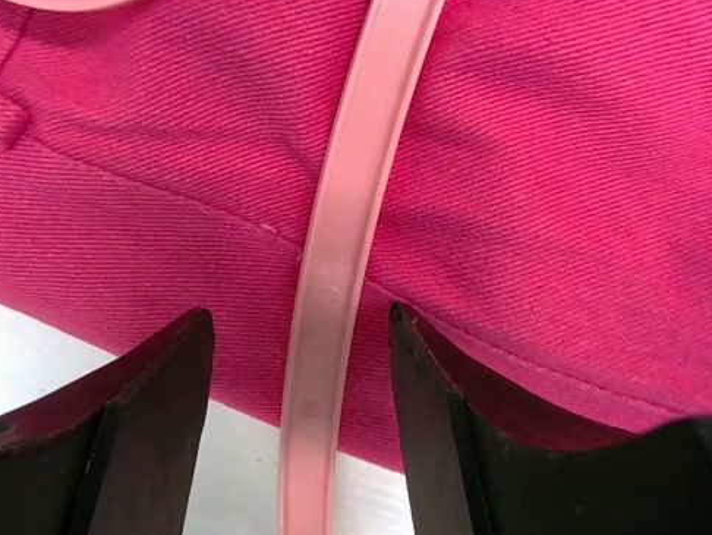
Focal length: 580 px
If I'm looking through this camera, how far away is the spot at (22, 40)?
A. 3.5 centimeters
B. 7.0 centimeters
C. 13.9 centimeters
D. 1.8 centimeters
C
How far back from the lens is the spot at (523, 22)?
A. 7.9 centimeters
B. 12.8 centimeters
B
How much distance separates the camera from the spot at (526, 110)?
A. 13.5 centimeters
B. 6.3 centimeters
A
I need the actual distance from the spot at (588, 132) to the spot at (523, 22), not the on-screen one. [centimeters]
2.9 centimeters
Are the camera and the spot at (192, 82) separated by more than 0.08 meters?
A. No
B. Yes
B
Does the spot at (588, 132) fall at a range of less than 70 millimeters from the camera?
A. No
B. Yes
A
